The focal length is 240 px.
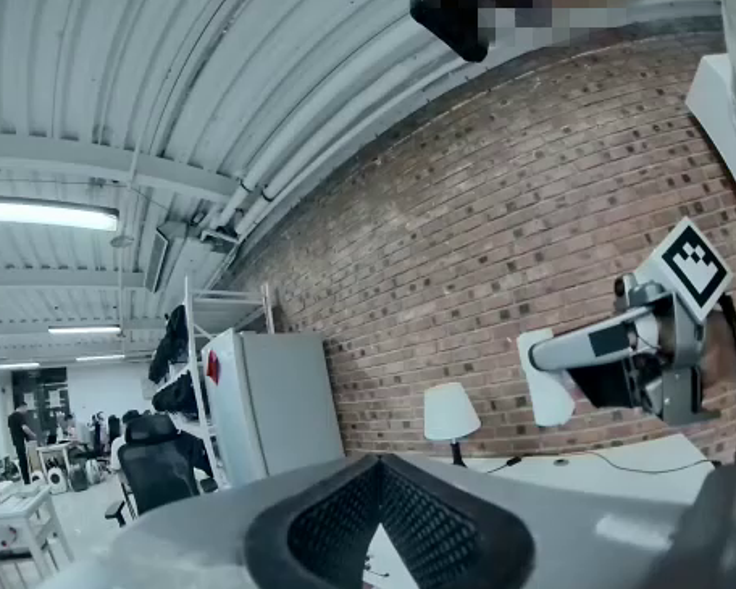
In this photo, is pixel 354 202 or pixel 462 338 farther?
pixel 354 202

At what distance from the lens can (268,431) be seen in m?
0.954

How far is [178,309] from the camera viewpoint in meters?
1.412

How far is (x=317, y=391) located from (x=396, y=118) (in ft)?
5.297

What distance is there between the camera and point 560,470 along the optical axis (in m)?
0.546

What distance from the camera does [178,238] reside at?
1895mm

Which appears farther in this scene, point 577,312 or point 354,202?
point 354,202

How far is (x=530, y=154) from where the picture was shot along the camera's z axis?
0.850 m

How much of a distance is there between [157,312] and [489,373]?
4.425 m

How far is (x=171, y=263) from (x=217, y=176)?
1.226m

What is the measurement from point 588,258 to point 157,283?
3.770 metres

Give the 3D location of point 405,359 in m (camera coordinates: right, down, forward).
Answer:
(0.180, 0.304, 1.114)

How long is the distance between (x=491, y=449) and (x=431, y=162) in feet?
4.400

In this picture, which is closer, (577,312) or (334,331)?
(577,312)

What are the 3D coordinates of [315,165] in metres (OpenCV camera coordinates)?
(-0.322, -0.809, 1.441)

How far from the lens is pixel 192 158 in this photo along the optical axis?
1564 mm

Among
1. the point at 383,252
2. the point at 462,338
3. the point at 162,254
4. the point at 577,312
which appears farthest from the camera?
the point at 162,254

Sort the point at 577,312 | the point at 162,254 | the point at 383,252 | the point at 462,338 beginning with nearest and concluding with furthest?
1. the point at 577,312
2. the point at 462,338
3. the point at 383,252
4. the point at 162,254

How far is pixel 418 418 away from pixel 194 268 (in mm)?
2755

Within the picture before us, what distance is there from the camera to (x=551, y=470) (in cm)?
57.0

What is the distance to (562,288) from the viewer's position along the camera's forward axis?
0.753 metres

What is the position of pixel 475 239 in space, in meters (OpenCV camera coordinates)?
(0.445, -0.237, 0.974)

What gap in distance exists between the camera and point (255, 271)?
210.3cm
